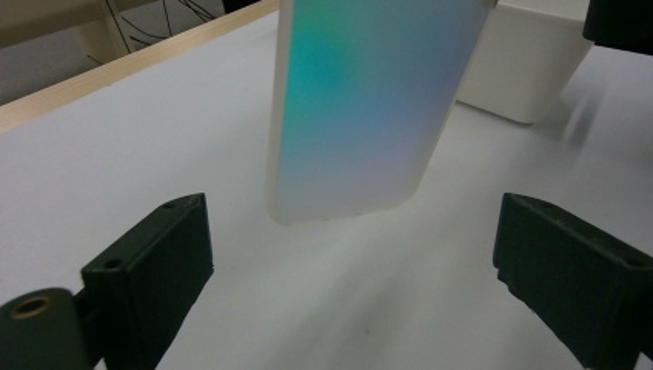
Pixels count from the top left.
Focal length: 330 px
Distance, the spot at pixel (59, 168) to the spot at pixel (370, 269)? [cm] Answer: About 25.9 cm.
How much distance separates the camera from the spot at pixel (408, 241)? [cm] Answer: About 21.9 cm.
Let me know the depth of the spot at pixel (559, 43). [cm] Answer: About 24.0 cm.
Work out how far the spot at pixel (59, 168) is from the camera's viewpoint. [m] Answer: About 0.267 m.
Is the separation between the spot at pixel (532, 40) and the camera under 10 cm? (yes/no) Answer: No.
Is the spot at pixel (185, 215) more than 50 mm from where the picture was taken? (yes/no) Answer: Yes.
